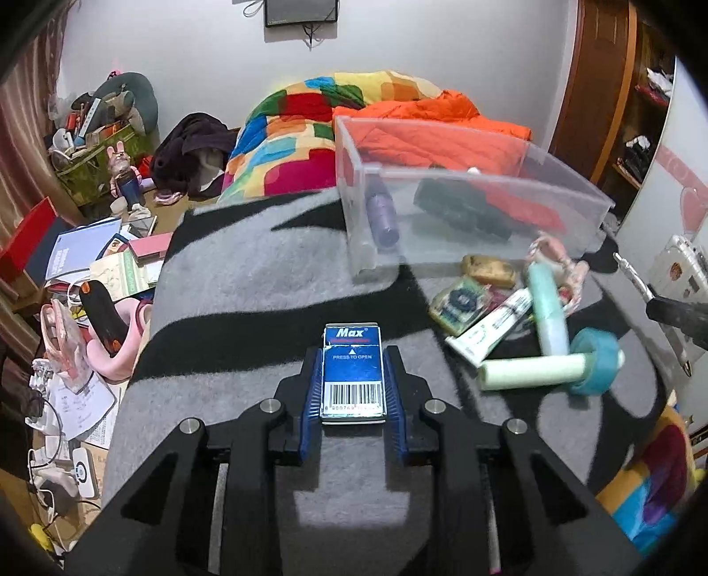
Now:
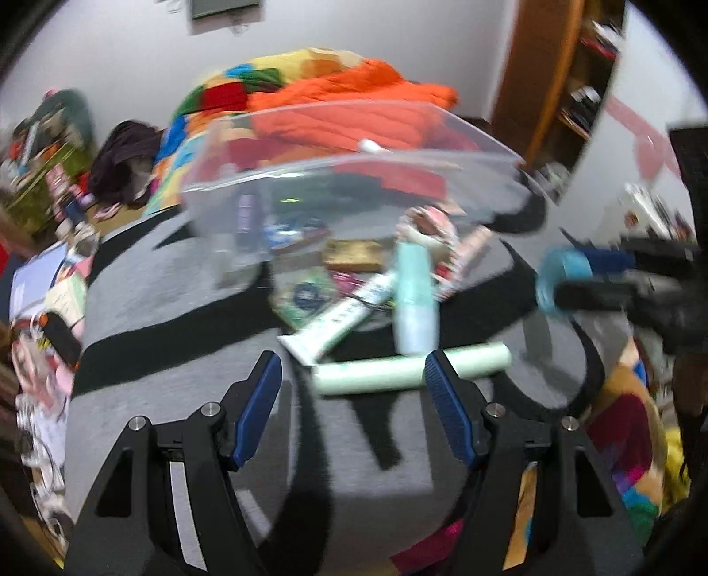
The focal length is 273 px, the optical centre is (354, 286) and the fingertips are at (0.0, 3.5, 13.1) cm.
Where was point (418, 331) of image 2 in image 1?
[556, 341]
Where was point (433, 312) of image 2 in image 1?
[564, 327]
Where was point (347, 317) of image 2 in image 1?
[503, 324]
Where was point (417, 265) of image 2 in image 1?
[548, 286]
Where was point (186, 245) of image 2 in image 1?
[311, 232]
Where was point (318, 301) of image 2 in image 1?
[475, 307]
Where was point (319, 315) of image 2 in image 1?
[479, 320]
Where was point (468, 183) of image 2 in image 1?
[566, 218]
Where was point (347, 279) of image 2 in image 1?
[491, 291]
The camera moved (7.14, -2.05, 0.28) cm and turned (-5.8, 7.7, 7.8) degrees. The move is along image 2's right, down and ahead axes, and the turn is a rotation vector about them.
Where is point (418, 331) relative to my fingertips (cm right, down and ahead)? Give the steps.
In image 1: (556, 341)
Lens distortion: too large to triangulate
Depth by eye ≈ 14.2 cm
Right of the camera = (x - centre x) * depth / focal length = (418 - 354) * 14.2 / 273 = 3.3 cm
Down from the camera = (y - centre y) * depth / focal length = (331 - 286) * 14.2 / 273 = 2.3 cm
From the fingertips = (right, down, depth) - fingertips = (3.3, 2.3, 14.2) - (0.0, 3.5, 13.1) = (3.3, -1.2, 1.1) cm
Between the fingers? maybe
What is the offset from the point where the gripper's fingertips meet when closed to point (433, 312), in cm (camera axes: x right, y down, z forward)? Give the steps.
In image 1: (564, 327)
Lens distortion: too large to triangulate
Depth by eye ≈ 14.8 cm
Right of the camera ≈ 4.5 cm
Down from the camera ≈ 1.4 cm
From the fingertips = (right, down, depth) - fingertips = (4.5, 1.4, 14.8) - (0.0, 3.5, 13.1) = (4.5, -2.1, 1.7) cm
Between the fingers? no
